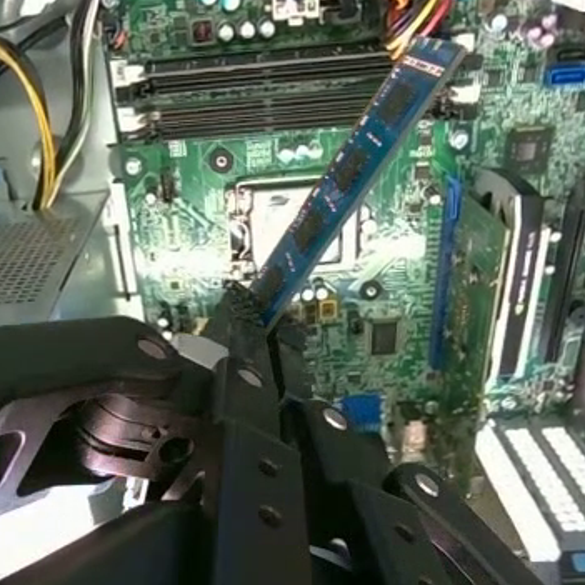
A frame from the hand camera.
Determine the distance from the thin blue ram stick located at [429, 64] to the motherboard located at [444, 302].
Approximately 21.8 cm.
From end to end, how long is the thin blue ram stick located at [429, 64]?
It comes to about 6.9 cm.
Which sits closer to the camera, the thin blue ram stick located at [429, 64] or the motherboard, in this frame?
The thin blue ram stick is in front.
